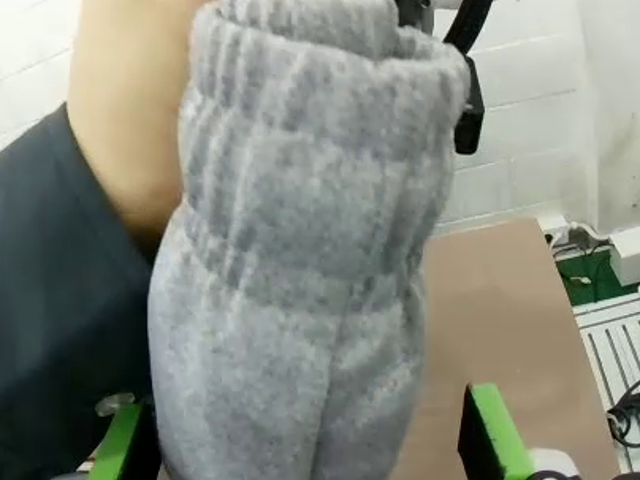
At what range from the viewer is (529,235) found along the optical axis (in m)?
0.824

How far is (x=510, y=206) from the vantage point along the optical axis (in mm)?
1827

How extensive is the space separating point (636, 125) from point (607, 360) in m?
1.172

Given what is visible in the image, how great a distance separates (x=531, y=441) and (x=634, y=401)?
23.2 cm

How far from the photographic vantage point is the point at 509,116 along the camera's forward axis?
1666 mm

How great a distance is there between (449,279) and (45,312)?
0.710 m

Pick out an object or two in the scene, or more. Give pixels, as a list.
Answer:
- pants (295,311)

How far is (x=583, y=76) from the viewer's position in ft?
5.130

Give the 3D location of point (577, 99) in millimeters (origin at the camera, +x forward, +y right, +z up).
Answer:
(1605, 800, 420)

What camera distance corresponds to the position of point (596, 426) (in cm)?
53.8

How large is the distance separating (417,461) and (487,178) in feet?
4.443

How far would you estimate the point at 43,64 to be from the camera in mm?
1668

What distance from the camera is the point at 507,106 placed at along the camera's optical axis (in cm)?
165.1

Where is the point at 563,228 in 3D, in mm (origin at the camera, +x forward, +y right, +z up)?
(1779, 806, 31)

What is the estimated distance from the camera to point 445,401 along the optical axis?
629mm

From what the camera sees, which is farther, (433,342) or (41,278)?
(433,342)

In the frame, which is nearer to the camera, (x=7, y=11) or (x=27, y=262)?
(x=27, y=262)

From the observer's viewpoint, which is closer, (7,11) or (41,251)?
(41,251)
